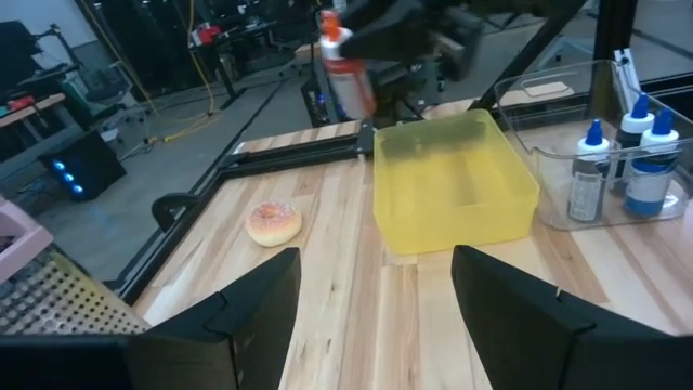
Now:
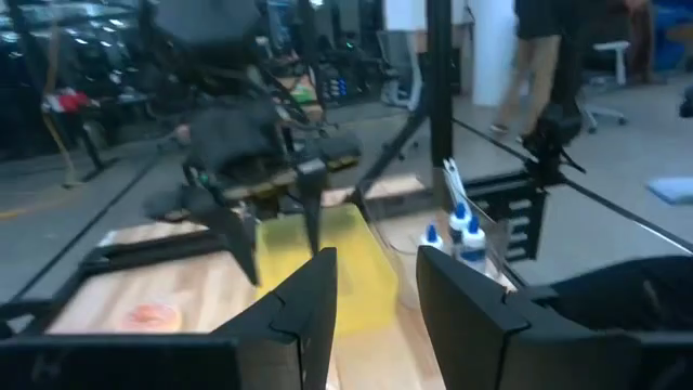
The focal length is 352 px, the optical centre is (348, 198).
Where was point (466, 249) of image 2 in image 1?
[645, 155]
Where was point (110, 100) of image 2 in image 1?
[238, 29]
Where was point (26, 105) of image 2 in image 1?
[178, 45]
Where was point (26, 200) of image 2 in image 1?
[183, 126]
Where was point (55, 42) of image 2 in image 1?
out of view
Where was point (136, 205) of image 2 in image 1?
[264, 128]
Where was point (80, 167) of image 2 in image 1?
[219, 97]
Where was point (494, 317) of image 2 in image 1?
on the gripper
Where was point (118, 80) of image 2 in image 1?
[243, 11]
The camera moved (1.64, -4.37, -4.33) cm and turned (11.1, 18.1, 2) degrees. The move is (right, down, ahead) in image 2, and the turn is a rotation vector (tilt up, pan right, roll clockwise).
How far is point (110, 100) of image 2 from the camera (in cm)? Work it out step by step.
Same point in image 1: (238, 29)
Lens distortion: small
Corrected for the turn = (238, 29) rotated by (-11.1, -18.1, -2) degrees = (107, 93)
Shift in y = 93 - 100 = -7 px, too small to triangulate
Depth by eye: about 392.9 cm
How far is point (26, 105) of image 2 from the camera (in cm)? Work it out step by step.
Same point in image 1: (178, 45)
Lens distortion: small
Corrected for the turn = (178, 45) rotated by (-11.1, -18.1, -2) degrees = (24, 104)
Shift in x = 24 - 26 = -2 px, too small to triangulate
Depth by eye: about 398.4 cm
